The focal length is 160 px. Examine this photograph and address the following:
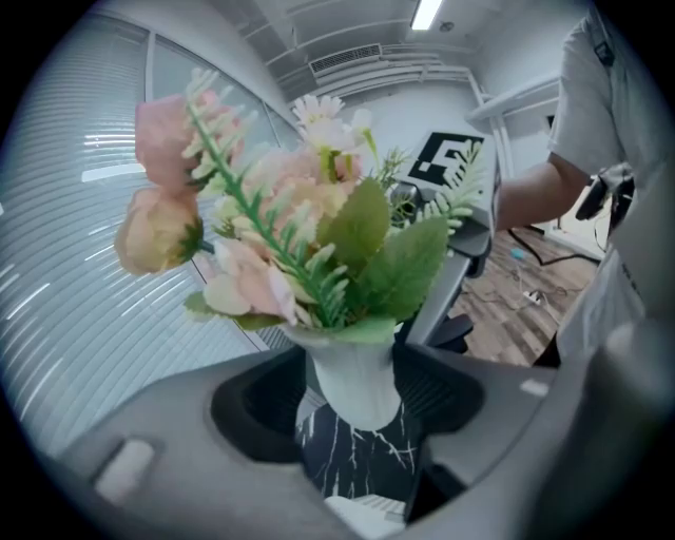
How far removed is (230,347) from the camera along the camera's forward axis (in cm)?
40.5

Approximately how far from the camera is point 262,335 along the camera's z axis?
0.529m

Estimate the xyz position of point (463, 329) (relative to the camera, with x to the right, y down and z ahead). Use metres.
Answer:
(0.419, 0.213, 0.452)

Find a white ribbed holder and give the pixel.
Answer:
[358, 383]

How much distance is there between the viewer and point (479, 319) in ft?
3.587

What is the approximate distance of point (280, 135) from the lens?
1143 mm

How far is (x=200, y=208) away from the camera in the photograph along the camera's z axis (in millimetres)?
408

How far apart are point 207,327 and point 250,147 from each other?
966 millimetres

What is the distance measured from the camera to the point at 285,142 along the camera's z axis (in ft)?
4.051

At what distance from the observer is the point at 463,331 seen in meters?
0.446

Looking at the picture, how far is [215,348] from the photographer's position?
35.7 centimetres

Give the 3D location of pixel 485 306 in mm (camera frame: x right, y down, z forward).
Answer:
(1319, 353, 1149)
